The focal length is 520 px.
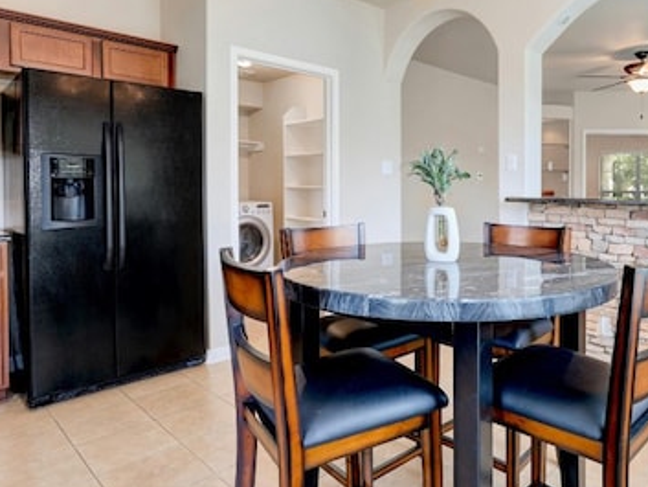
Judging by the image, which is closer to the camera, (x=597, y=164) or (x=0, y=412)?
(x=0, y=412)

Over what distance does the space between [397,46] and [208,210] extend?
204cm

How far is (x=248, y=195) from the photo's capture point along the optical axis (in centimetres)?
618

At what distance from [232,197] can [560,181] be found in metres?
6.07

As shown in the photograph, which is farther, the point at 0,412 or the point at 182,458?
the point at 0,412

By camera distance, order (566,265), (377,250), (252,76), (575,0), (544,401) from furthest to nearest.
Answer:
(252,76)
(575,0)
(377,250)
(566,265)
(544,401)

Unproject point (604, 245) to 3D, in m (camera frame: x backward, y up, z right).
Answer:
(-2.94, -0.01, 1.72)

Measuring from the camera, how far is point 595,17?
4.07 metres

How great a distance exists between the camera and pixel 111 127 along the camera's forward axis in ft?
10.1

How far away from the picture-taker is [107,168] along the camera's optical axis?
10.2 ft

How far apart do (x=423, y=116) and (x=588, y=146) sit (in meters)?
3.18

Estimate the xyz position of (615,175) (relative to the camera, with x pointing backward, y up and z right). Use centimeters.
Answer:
(-746, 106, 460)

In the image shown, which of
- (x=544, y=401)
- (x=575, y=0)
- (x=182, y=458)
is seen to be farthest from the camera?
(x=575, y=0)

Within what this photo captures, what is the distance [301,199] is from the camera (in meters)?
5.52

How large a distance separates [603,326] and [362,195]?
2.06 m

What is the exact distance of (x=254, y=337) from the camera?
13.3 ft

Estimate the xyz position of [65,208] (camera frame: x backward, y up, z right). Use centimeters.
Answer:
(-304, 21, -135)

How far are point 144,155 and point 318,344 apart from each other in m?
1.92

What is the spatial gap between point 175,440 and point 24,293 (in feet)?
3.80

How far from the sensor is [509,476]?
1737mm

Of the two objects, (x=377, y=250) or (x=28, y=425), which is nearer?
(x=377, y=250)

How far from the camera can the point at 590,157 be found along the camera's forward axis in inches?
296

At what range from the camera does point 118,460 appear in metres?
2.45
